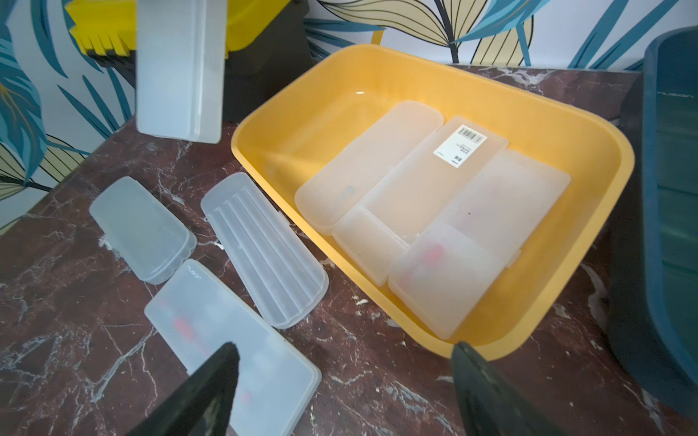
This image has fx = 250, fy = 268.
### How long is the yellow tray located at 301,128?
361mm.

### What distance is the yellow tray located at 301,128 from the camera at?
376mm.

